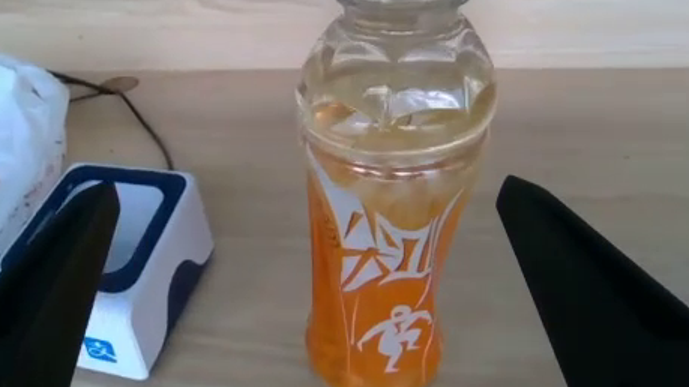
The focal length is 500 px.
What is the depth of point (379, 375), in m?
0.225
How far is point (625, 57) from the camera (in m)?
0.503
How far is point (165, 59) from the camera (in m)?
0.599
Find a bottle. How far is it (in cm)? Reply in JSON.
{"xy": [395, 89], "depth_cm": 13.9}
